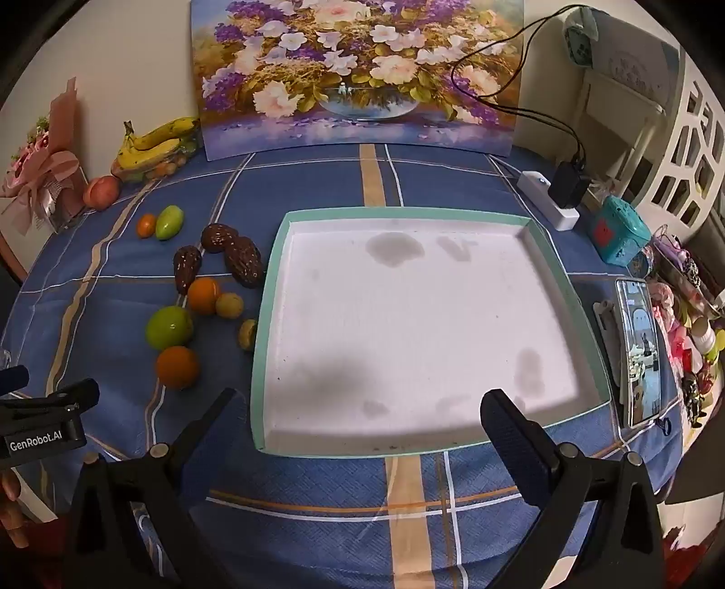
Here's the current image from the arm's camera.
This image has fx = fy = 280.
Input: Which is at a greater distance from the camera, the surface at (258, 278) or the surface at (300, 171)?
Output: The surface at (300, 171).
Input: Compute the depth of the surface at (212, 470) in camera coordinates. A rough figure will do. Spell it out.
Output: Seven centimetres.
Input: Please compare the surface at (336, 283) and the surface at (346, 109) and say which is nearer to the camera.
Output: The surface at (336, 283).
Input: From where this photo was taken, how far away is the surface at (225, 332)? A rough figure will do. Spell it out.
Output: Twenty-three centimetres.
